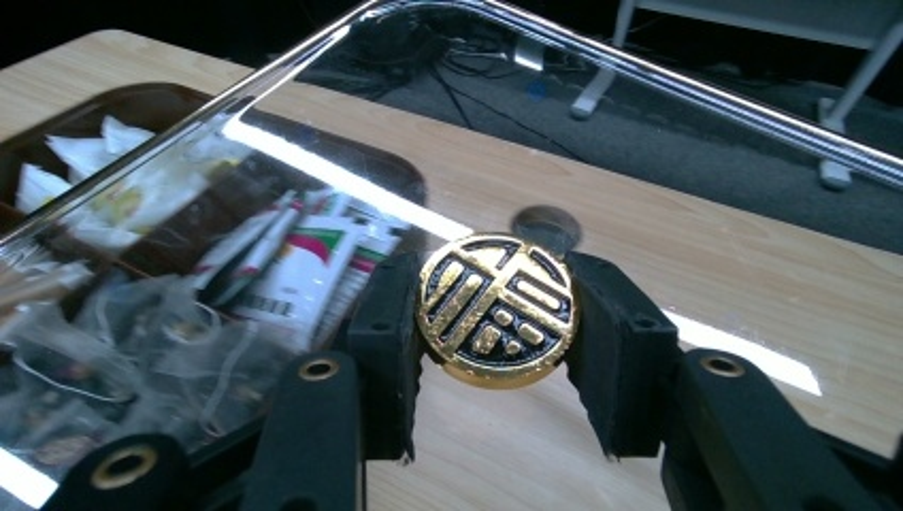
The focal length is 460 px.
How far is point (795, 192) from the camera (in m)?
1.34
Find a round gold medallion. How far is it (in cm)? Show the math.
Location: (497, 303)
Endpoints: (497, 235), (497, 388)
Apparent size = 388 - 235 = 153 px
Actual size: about 3.1 cm
Distance from the camera = focal length * actual size / apparent size = 460 * 3.1 / 153 = 9.3 cm
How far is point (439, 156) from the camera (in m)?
0.38
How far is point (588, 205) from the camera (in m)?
0.34
